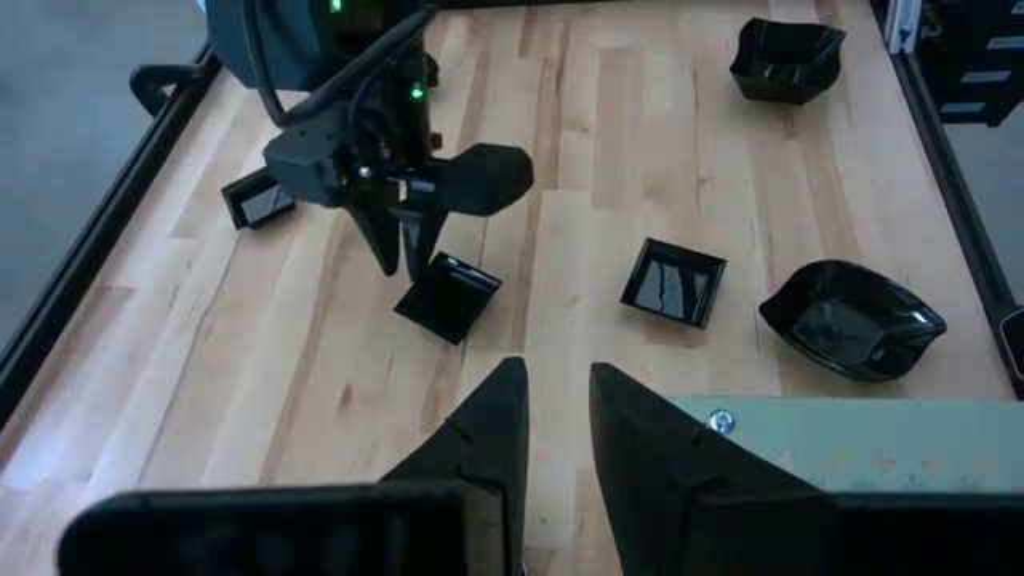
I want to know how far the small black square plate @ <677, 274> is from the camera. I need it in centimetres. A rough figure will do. The depth is 39 centimetres.
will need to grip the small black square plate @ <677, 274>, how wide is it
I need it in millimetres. I'd put it at 62 millimetres.
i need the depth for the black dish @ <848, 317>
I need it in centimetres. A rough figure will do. Looks like 34 centimetres.
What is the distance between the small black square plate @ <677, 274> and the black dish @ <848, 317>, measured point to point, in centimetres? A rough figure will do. approx 11 centimetres
